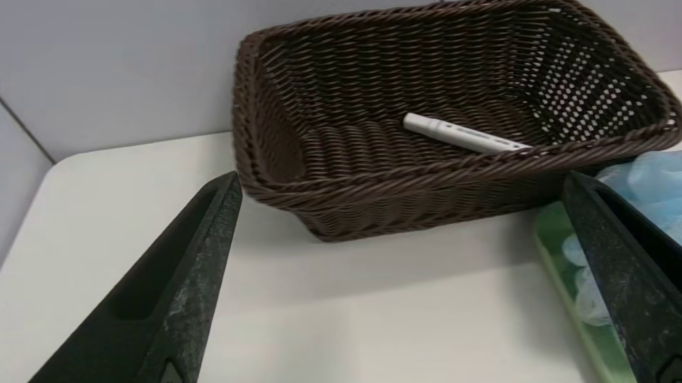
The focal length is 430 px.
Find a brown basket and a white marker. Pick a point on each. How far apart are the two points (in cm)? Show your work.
Brown basket: at (508, 64), depth ~ 41.9 cm
White marker: at (455, 134), depth ~ 38.4 cm
Difference across the image ~ 9.5 cm
Depth difference = 41.9 - 38.4 = 3.5 cm
Distance = sqrt(difference across the image**2 + depth difference**2) = sqrt(9.5**2 + 3.5**2) = 10.1 cm
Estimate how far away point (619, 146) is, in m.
0.26
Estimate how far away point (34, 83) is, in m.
0.38
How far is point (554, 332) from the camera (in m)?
0.29
